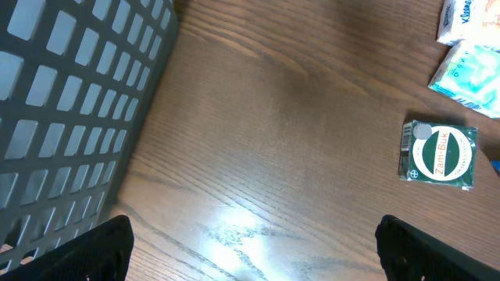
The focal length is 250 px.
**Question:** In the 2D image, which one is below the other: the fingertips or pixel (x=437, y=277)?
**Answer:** Pixel (x=437, y=277)

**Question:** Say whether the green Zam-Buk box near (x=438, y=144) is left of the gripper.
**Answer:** Nope

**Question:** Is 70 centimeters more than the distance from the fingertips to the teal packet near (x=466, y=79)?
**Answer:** Yep

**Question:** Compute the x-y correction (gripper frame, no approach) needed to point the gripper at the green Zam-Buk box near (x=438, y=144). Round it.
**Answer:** Right 0.19 meters, down 0.04 meters

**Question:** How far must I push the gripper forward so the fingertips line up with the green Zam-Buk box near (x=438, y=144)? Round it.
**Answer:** Approximately 0.16 meters

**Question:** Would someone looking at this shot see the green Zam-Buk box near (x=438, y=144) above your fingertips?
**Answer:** Yep

